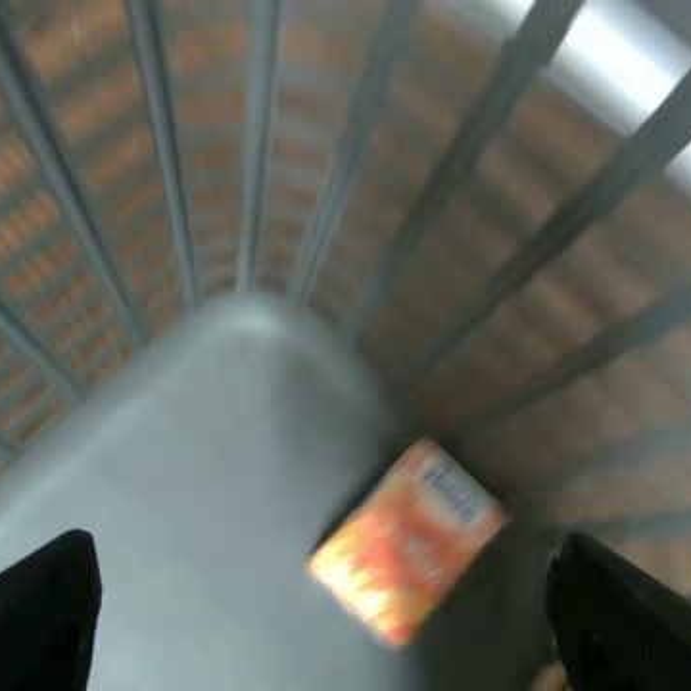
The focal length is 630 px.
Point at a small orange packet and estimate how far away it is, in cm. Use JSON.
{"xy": [390, 563], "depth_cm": 26.0}
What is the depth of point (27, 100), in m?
0.144
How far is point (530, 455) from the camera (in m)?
0.254
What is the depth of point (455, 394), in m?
0.263
